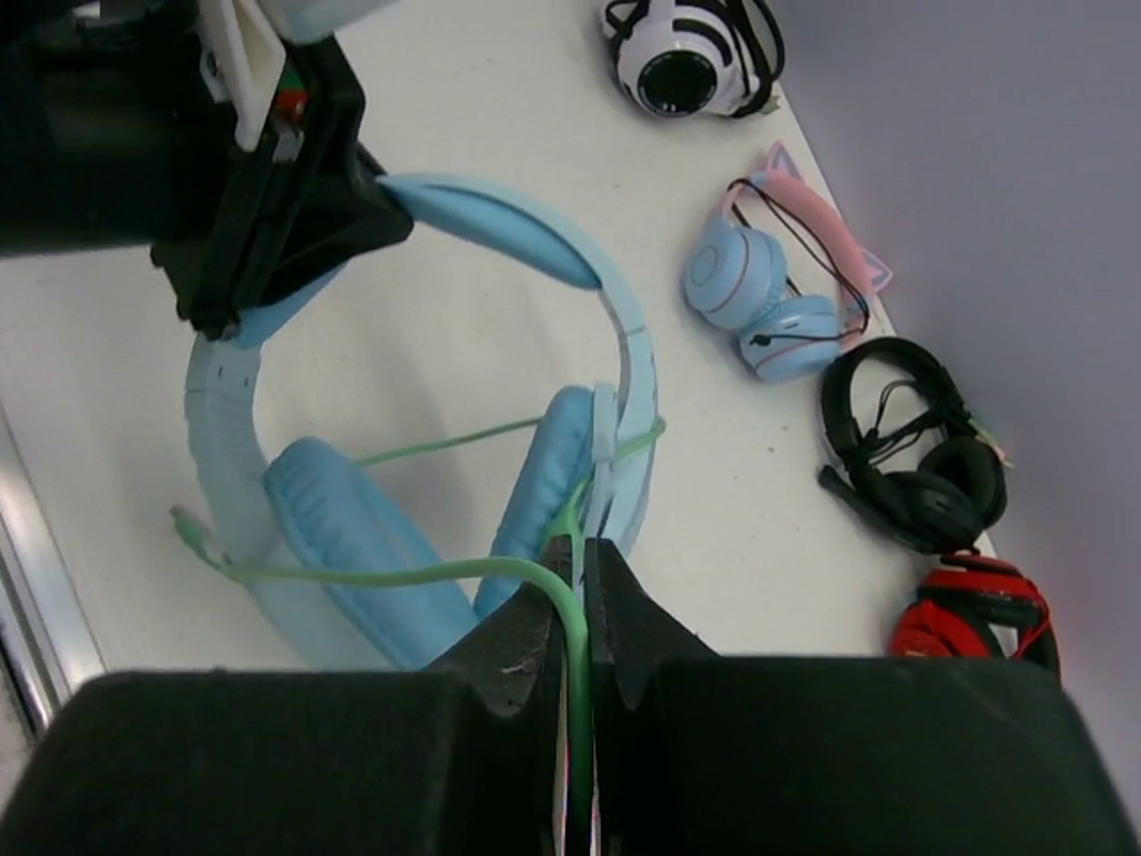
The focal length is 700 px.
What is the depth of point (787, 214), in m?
0.645
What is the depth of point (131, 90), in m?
0.163
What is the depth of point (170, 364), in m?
0.424
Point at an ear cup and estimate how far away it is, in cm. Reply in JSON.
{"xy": [339, 521], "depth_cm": 23.7}
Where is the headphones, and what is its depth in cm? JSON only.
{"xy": [735, 280], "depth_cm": 53.5}
